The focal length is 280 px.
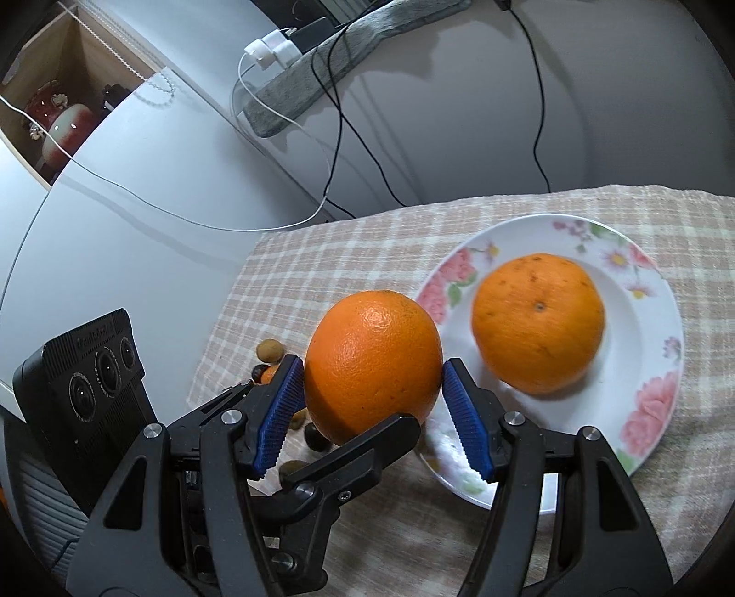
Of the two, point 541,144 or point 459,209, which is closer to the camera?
point 459,209

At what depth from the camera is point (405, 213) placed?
0.969 feet

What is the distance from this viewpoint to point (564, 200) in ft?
0.620

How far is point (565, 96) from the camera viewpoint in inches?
8.38

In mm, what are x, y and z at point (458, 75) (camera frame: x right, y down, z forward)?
(106, -258, 255)

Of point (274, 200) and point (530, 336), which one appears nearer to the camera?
point (530, 336)

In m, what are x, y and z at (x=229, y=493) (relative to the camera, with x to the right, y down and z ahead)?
(-0.031, 0.045, 0.045)

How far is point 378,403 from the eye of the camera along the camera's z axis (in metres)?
0.100

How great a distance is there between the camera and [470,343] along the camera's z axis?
175 millimetres

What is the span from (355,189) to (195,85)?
39.6 centimetres

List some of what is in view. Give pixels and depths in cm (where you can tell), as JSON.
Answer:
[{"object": "white flowered plate", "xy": [661, 329]}, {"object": "large orange", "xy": [372, 362], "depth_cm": 10.1}]

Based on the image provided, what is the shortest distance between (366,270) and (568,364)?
21.1cm

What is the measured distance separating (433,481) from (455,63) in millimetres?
404

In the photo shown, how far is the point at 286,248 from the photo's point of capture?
16.04 inches

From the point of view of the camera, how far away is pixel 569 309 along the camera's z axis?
3.97 inches

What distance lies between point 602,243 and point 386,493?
0.217m

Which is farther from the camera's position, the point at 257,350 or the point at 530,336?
the point at 257,350

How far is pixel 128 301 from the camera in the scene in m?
0.321
